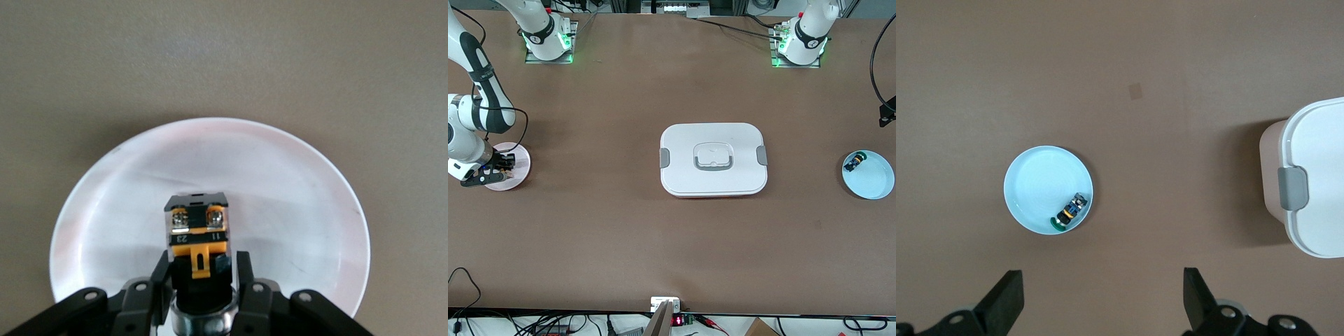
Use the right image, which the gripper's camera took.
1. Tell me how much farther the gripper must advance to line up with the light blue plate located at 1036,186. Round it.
0.40 m
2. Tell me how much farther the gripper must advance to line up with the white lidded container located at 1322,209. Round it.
0.23 m
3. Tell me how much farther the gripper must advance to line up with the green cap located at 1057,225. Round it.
0.38 m
